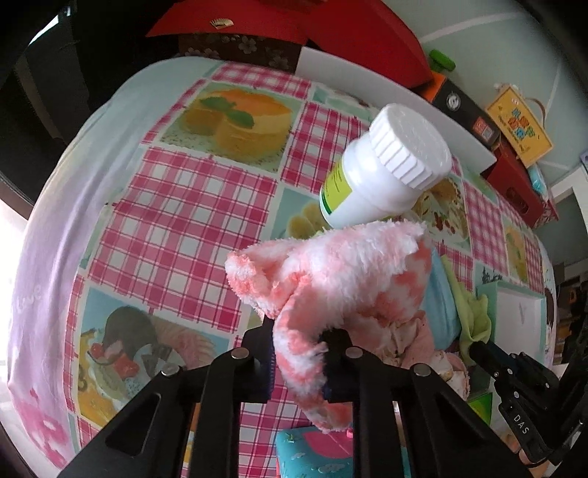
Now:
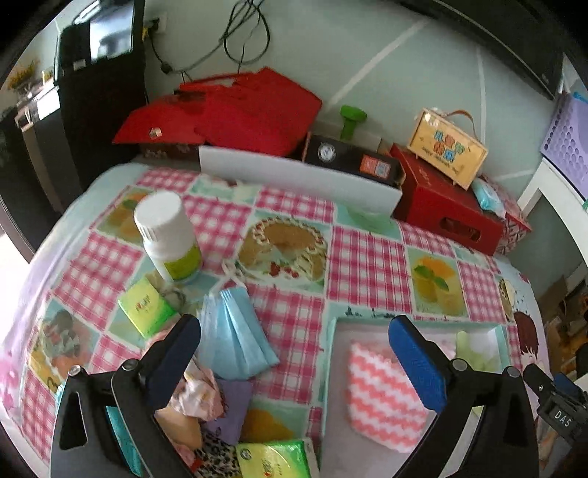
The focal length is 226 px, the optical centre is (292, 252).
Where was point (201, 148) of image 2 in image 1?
[305, 50]
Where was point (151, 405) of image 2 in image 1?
on the gripper
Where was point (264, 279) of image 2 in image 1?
[434, 232]
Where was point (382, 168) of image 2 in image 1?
[487, 132]
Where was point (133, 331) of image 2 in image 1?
hidden
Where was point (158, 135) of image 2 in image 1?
[228, 25]
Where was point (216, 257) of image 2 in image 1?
hidden
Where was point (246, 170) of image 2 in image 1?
[364, 89]
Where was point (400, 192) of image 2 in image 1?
[494, 158]
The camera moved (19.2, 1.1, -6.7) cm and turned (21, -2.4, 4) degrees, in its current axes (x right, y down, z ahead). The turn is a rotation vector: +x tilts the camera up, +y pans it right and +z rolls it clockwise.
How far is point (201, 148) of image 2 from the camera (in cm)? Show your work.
Match in image 1: (305, 50)
Lens distortion: too large to triangulate
Estimated depth ≈ 38.3 cm
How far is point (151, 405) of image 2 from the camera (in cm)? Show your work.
Match in image 1: it moves with the camera, so can't triangulate
Estimated depth ≈ 5.1 cm
